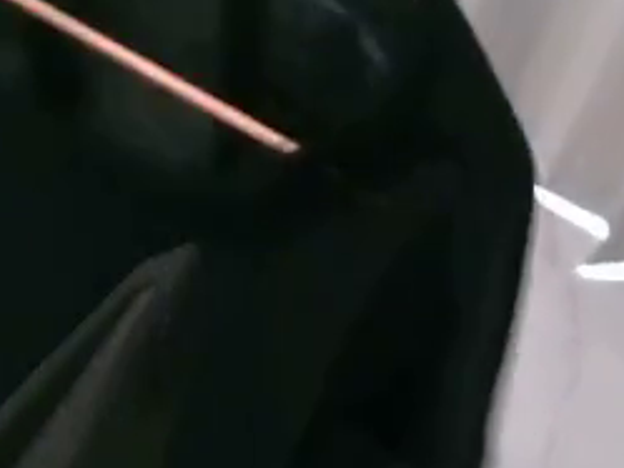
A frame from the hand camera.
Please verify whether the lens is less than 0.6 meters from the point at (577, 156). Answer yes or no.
no

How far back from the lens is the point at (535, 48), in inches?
~54.2 inches

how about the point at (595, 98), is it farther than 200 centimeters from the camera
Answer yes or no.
no

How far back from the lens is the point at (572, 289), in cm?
~136.3 centimeters

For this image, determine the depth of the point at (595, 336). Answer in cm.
~130.7 centimeters

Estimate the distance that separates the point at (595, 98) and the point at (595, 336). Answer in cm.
~40.0 centimeters

